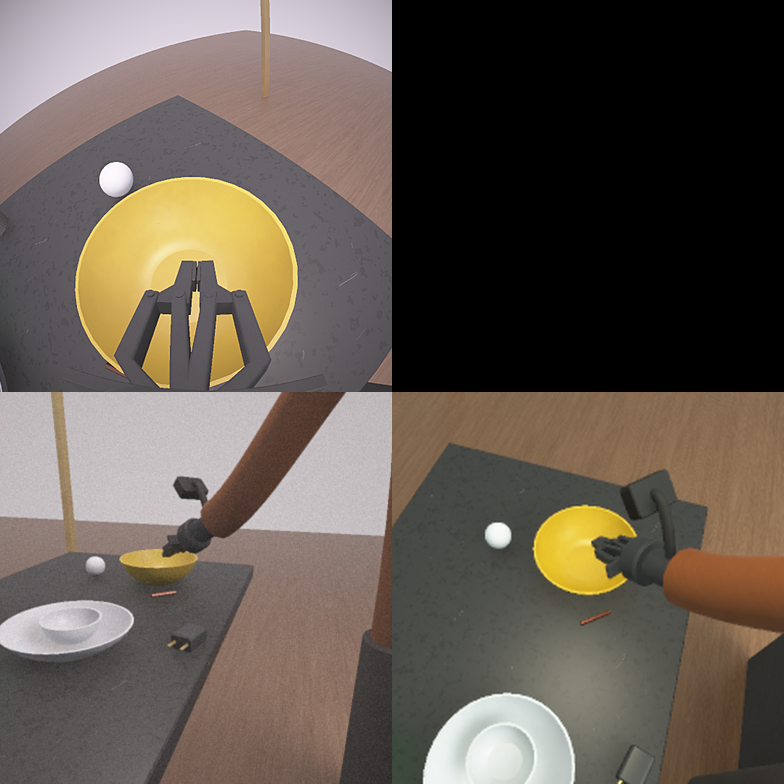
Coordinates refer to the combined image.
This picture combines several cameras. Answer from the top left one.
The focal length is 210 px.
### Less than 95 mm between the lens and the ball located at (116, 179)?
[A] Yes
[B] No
[B]

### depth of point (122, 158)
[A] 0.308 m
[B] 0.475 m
[A]

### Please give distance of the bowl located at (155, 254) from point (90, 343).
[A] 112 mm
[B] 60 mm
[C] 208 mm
[A]

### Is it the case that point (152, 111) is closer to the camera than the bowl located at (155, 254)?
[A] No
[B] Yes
[A]

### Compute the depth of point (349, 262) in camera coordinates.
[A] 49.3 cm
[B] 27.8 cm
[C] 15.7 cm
[C]

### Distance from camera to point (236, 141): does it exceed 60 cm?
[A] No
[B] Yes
[A]

